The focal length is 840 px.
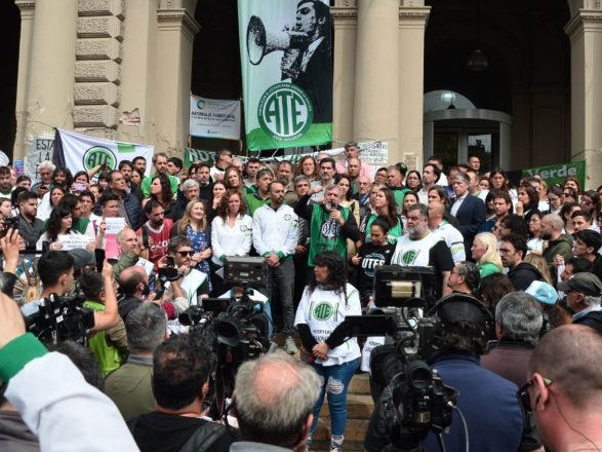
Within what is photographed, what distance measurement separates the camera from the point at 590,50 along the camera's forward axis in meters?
15.4

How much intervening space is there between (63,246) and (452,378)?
551 centimetres

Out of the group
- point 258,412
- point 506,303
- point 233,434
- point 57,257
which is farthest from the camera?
point 57,257

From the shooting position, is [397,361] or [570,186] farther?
[570,186]

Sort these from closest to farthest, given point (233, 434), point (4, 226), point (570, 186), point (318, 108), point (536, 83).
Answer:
point (233, 434)
point (4, 226)
point (570, 186)
point (318, 108)
point (536, 83)

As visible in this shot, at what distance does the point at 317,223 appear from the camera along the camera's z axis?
9.56 metres

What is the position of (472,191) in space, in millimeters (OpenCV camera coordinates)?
(2371, -476, 11598)

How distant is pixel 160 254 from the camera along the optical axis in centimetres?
961

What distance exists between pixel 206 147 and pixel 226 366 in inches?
668

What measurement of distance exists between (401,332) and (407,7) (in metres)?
12.8

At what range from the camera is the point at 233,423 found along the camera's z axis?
4.73 m

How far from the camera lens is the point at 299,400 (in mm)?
2704

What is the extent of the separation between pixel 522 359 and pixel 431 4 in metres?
18.5

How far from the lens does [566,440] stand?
2.26 m

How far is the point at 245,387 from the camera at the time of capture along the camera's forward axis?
2763 millimetres

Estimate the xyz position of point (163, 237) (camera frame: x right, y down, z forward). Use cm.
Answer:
(-159, 14, 979)

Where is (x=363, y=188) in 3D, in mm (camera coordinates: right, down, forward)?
(823, -492, 11051)

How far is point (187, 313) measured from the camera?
4.91 m

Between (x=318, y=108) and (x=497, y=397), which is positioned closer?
(x=497, y=397)

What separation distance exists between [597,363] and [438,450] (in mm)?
1486

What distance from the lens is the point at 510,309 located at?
4.60 meters

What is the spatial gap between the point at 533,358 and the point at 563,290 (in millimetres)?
3583

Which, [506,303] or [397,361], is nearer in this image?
[397,361]
